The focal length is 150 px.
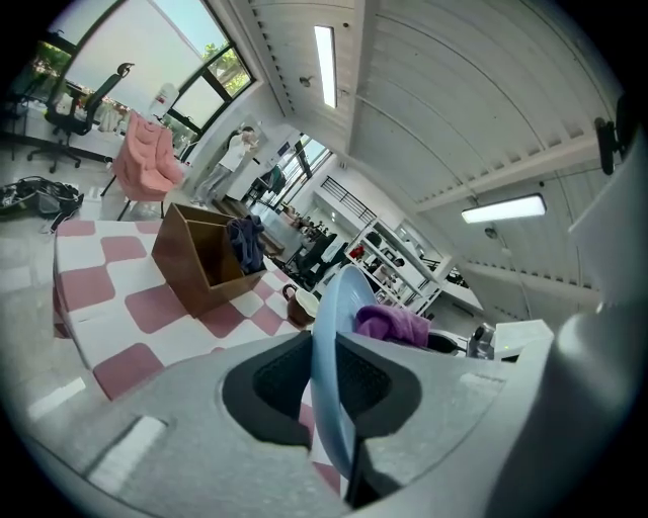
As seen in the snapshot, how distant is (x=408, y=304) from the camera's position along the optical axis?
3135 mm

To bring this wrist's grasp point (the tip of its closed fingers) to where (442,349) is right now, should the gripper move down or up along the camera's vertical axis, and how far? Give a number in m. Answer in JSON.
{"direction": "down", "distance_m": 0.069}

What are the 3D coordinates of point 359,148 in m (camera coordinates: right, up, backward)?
(0.806, 2.165, -2.629)

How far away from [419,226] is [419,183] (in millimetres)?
1008

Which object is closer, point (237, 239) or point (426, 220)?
point (237, 239)

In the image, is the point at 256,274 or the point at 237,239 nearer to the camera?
the point at 237,239

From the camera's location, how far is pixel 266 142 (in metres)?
2.792

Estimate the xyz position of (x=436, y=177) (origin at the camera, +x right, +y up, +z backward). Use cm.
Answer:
(182.1, 123.1, -188.1)

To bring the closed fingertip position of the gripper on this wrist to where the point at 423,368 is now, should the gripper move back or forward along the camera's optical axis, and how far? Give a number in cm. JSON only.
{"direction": "back", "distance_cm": 5.8}

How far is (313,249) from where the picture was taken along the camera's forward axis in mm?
2167

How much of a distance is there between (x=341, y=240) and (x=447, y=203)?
195.8 centimetres

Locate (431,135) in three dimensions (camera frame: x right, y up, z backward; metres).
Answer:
(1.333, 1.448, -1.285)

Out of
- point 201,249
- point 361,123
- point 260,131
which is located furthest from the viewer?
point 260,131

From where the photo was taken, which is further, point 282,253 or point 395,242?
point 282,253

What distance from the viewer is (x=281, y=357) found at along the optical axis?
0.237 ft

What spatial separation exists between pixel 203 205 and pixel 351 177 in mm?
4367

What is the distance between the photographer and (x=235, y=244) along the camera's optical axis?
0.890ft

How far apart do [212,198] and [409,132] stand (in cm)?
344.8

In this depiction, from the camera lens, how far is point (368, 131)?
2.080 metres

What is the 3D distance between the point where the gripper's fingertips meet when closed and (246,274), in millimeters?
246

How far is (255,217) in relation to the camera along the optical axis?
31.5cm

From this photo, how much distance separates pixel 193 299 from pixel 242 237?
0.145 meters

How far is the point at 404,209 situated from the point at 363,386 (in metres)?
3.636

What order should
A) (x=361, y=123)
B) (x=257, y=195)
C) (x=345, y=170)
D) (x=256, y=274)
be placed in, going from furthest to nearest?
(x=345, y=170), (x=257, y=195), (x=361, y=123), (x=256, y=274)

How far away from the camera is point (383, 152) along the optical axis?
230.6 cm

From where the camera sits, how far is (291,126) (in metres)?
3.276

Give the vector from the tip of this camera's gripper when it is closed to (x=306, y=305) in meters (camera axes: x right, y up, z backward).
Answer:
(-0.043, -0.077, -0.290)
